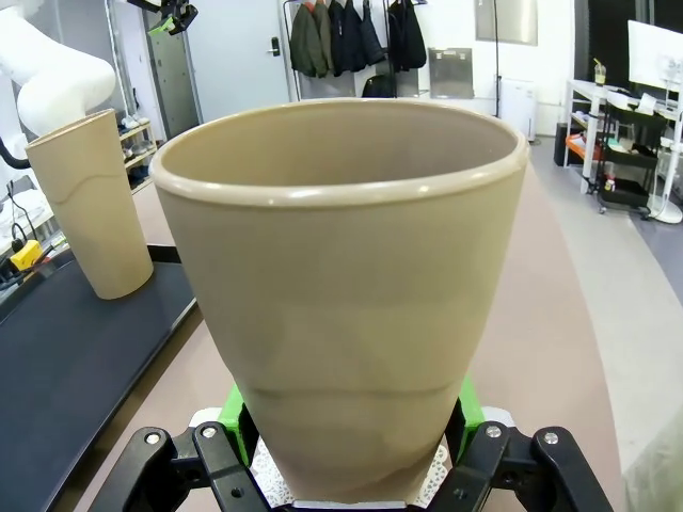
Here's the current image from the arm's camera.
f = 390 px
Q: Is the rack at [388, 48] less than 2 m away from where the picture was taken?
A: no
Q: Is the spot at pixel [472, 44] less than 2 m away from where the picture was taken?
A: no
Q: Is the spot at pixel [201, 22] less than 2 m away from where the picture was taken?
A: no
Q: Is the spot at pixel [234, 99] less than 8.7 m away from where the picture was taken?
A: yes
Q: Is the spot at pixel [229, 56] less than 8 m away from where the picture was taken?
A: yes
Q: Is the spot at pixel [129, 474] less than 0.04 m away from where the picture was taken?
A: no
